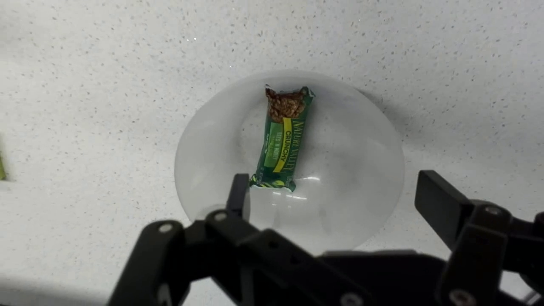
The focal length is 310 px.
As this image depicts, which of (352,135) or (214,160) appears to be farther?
(352,135)

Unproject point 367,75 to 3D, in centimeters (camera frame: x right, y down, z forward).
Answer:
(9.3, -7.4, 31.1)

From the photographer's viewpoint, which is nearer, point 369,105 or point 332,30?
point 369,105

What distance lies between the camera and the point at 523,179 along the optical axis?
1.206 feet

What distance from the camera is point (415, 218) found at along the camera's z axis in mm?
398

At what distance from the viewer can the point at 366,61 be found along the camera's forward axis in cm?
30.4

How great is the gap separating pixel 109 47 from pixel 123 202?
0.194 meters

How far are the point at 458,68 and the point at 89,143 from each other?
1.317ft

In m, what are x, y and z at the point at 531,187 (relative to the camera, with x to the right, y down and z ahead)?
(0.309, 0.045, 0.373)

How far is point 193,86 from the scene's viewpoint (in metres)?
0.319

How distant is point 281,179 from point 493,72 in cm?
23.6

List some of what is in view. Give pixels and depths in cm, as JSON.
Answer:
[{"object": "green packet", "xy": [280, 144], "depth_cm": 28.7}, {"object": "translucent whitish bowl", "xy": [357, 157], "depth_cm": 33.8}]

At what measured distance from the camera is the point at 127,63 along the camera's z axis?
0.309 metres

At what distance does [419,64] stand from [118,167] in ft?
1.148

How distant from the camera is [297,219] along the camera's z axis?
369 millimetres

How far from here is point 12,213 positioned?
406mm

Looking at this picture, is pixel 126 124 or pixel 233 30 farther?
pixel 126 124

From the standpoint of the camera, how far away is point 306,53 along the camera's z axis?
11.87 inches
